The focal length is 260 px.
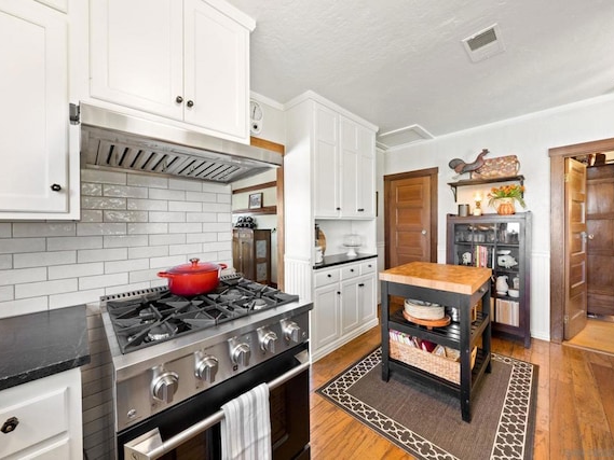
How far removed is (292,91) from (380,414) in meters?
2.67

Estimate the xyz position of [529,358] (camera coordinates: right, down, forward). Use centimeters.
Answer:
(211, 122, 253)

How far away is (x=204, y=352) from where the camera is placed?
85cm

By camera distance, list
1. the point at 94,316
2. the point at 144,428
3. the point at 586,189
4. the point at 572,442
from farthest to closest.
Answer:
1. the point at 586,189
2. the point at 572,442
3. the point at 94,316
4. the point at 144,428

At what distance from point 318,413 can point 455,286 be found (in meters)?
1.25

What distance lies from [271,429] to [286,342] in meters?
0.33

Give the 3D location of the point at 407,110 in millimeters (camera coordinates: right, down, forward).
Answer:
(1086, -1303, 2846)

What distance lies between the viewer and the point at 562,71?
2174 millimetres

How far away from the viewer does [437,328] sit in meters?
1.88

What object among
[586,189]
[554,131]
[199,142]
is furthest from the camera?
[586,189]

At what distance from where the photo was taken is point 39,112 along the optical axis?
2.93 ft

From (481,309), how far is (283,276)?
70.3 inches

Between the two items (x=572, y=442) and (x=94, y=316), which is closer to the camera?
(x=94, y=316)

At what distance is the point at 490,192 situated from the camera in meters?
3.22

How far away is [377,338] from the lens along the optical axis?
113 inches

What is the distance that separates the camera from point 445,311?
1967mm

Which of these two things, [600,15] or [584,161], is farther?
[584,161]

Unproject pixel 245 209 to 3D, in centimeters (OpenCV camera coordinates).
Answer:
(-121, -40, 501)

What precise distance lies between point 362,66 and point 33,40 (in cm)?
190

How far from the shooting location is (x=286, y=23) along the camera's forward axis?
5.17 ft

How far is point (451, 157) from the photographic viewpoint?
3545 mm

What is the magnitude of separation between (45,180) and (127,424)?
2.87 feet

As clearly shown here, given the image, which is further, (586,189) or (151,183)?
(586,189)
